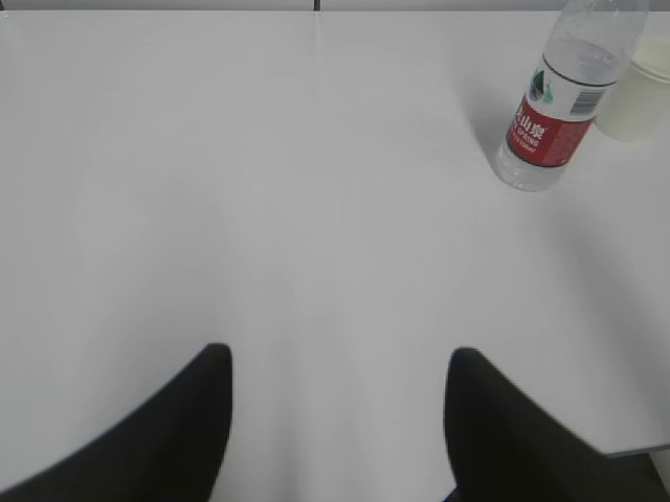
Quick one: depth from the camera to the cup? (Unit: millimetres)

Roughly 491mm.

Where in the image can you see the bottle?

(557,110)

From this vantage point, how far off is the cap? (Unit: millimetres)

No cap in view, so I can't say.

